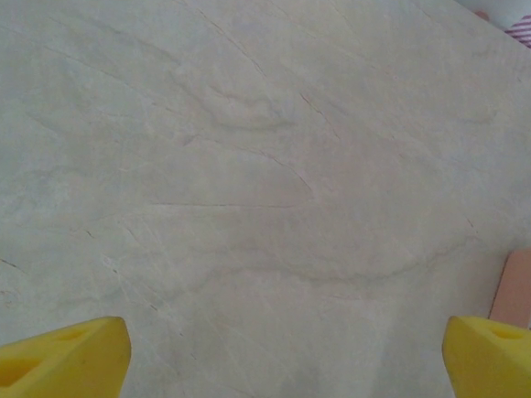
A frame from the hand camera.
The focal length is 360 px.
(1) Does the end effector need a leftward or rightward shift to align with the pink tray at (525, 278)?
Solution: right
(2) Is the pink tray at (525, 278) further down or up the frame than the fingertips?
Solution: up
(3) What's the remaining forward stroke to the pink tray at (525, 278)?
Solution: 0.170 m
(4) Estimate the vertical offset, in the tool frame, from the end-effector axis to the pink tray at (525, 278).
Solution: down: 0.118 m
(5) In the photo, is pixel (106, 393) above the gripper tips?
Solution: no
